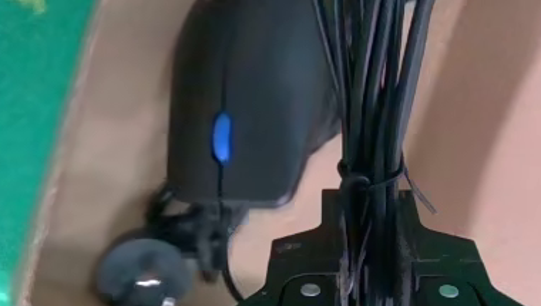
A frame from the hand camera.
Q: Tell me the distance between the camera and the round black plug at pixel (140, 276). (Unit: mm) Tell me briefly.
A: Looks like 280 mm.
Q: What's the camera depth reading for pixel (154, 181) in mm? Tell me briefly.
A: Roughly 284 mm from the viewpoint.
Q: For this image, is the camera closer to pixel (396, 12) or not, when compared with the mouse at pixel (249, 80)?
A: Yes.
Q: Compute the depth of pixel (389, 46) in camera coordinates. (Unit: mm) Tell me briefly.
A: Its depth is about 130 mm.
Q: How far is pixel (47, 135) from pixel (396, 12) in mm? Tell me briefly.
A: About 177 mm.
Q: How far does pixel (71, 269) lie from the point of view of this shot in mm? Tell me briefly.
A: Roughly 274 mm.
